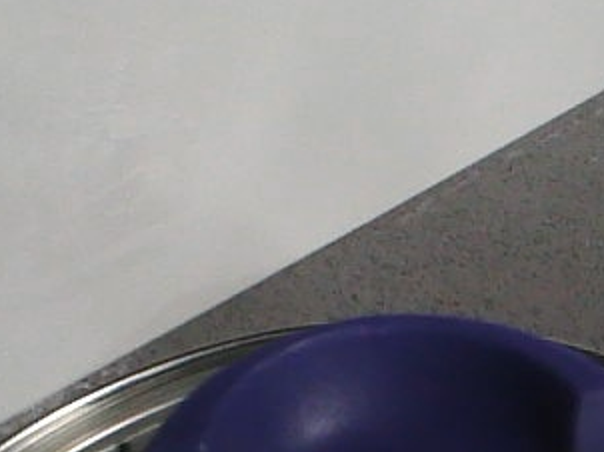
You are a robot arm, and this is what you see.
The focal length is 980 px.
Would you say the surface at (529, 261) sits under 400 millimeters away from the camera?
No
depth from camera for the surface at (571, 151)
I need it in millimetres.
566 millimeters
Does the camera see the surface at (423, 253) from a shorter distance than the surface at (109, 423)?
No
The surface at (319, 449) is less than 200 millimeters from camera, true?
Yes
